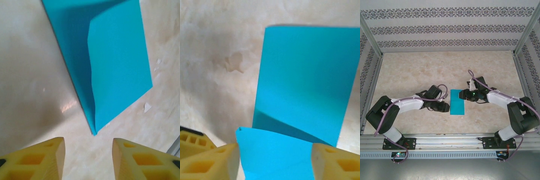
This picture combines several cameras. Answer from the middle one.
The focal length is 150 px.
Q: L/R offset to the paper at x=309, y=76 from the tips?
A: right: 3.1 cm
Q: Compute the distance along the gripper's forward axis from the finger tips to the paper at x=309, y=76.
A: approximately 6.1 cm
